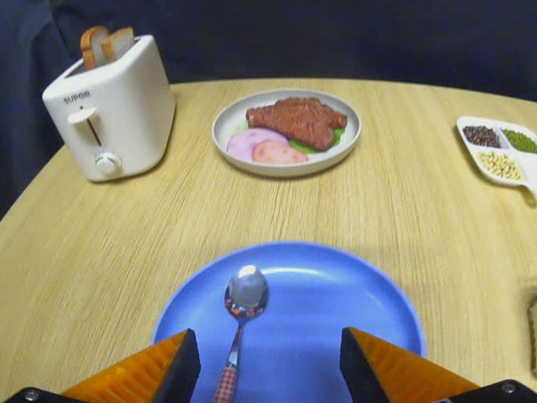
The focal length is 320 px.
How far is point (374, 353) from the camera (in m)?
0.115
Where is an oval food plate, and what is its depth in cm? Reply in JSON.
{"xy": [231, 125], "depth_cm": 46.7}
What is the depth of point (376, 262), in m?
0.288
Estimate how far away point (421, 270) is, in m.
0.273
